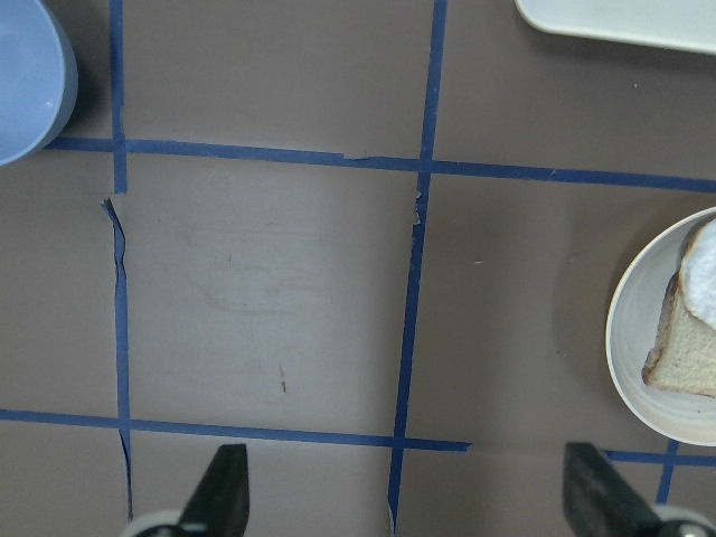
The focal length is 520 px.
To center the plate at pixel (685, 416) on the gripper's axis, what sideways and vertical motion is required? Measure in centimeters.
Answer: Right by 26.0 cm, then down by 9.7 cm.
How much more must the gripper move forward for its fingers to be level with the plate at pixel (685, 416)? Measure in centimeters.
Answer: About 27.1 cm.
